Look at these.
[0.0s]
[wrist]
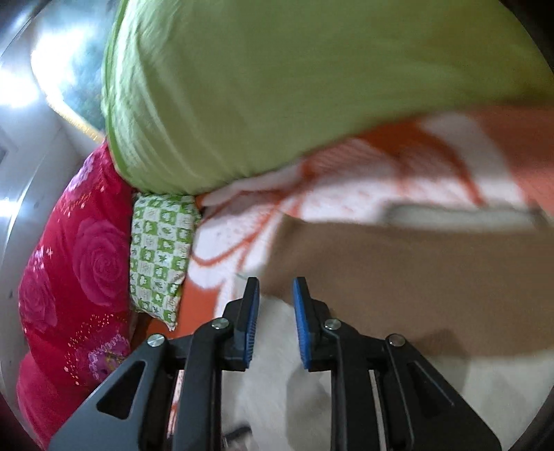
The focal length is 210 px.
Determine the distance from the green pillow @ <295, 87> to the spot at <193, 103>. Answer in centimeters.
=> 11.3
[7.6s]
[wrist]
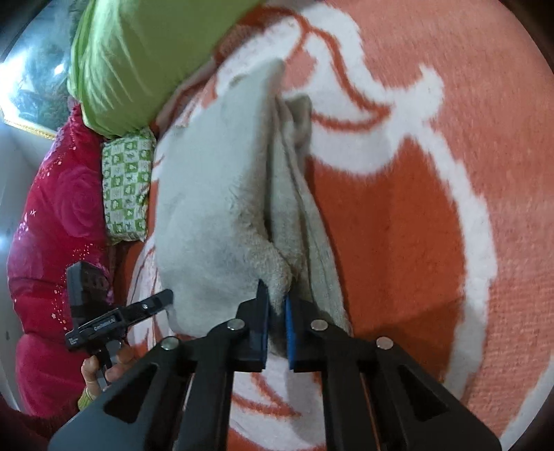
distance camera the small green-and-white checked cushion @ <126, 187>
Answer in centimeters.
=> 50.0
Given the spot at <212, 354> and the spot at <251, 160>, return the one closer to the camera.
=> spot at <212, 354>
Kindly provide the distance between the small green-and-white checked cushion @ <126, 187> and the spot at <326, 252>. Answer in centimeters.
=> 60.5
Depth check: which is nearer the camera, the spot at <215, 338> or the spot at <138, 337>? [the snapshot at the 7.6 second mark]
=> spot at <215, 338>
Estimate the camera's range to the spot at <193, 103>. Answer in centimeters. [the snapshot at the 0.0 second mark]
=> 19.1
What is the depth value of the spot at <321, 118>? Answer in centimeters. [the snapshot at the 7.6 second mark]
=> 18.7
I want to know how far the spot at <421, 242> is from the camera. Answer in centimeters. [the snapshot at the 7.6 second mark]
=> 10.8
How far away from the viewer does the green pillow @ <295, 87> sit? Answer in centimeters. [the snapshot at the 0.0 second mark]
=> 15.0
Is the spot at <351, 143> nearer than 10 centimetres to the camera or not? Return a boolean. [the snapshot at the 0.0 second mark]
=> false
